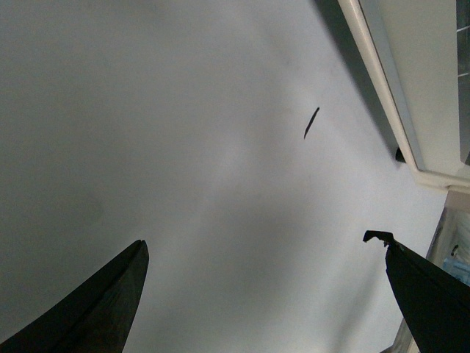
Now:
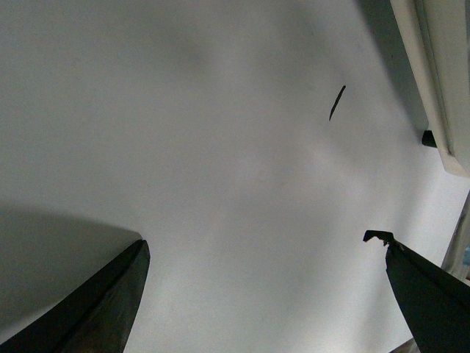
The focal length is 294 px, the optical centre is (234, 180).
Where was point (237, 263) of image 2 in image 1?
[216, 263]
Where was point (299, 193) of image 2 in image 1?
[275, 202]
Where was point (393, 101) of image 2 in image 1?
[365, 120]
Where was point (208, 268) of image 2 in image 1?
[190, 266]
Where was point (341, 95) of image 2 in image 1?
[316, 115]
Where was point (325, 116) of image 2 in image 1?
[300, 133]
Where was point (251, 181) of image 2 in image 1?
[230, 189]
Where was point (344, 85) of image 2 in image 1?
[318, 107]
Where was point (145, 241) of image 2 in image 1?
on the gripper
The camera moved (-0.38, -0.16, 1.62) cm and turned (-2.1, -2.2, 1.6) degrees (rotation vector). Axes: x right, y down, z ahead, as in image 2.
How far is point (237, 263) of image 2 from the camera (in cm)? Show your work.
In image 1: (216, 263)
Lens distortion: small
Without the rotation = (216, 263) rotated by (2.1, 2.2, -1.6) degrees = (230, 252)
Disparity in y = 252 - 263 = -11 px
Pixels from centre = 252 - 180 = 72 px
Depth = (focal length · move down - pixels from centre · move ahead) / disparity = (294 · (-0.16) - 72 · 1.62) / (-11) = (-47.04 - 116.64) / (-11) = -163.68 / (-11) = 14.9 cm
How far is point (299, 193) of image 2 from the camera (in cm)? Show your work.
In image 1: (275, 202)
Lens distortion: small
Without the rotation = (275, 202) rotated by (2.1, 2.2, -1.6) degrees = (287, 190)
Disparity in x = 287 - 299 = -12 px
Pixels from centre = 287 - 234 = 53 px
Depth = (focal length · move right - pixels from centre · move ahead) / disparity = (294 · (-0.38) - 53 · 1.62) / (-12) = (-111.72 - 85.86) / (-12) = -197.58 / (-12) = 16.5 cm
